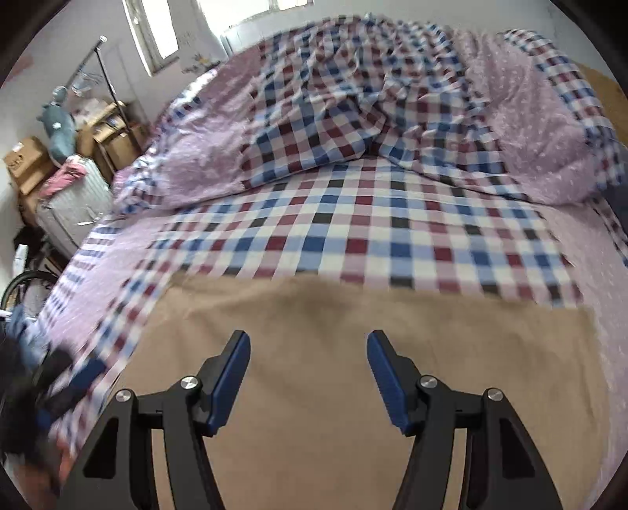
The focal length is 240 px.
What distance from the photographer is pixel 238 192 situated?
16.96 inches

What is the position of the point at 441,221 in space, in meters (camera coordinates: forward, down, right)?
(0.278, -0.066, 0.172)

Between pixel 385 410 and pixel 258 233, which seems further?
pixel 258 233

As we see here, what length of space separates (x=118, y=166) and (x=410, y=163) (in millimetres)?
1433

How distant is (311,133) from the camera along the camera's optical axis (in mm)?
398

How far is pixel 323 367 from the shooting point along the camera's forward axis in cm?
18.7

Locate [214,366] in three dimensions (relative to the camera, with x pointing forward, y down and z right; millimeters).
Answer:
(84, 36, -37)

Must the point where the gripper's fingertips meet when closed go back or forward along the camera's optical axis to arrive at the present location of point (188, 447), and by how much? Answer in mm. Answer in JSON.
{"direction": "back", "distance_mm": 85}

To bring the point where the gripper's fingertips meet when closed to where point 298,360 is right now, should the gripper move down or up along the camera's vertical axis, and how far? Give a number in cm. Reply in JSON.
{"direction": "down", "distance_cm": 3.8}

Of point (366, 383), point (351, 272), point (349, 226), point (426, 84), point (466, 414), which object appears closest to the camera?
point (466, 414)

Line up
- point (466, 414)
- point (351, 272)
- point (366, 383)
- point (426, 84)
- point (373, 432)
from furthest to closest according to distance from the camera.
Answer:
point (426, 84) > point (351, 272) > point (366, 383) > point (373, 432) > point (466, 414)

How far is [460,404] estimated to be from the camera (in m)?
0.06

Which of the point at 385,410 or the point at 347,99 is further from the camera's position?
the point at 347,99

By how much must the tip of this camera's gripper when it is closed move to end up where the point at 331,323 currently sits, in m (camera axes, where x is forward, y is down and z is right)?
(0.081, 0.009, 0.017)

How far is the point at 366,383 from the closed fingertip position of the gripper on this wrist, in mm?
77

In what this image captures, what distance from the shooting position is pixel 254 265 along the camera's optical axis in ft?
0.95

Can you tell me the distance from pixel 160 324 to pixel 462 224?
40.4 centimetres

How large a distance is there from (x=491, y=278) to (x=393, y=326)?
0.428 ft

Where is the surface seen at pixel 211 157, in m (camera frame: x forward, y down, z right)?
(0.451, -0.249, -0.214)

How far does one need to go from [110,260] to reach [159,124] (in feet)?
2.17

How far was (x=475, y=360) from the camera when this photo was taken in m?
0.15

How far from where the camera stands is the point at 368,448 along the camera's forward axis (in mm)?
136

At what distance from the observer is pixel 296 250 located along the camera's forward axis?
0.29 m

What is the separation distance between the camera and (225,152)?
17.40 inches

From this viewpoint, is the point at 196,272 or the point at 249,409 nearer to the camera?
the point at 249,409

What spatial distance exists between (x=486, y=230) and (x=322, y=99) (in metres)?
0.37

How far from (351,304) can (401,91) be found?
45.3 centimetres
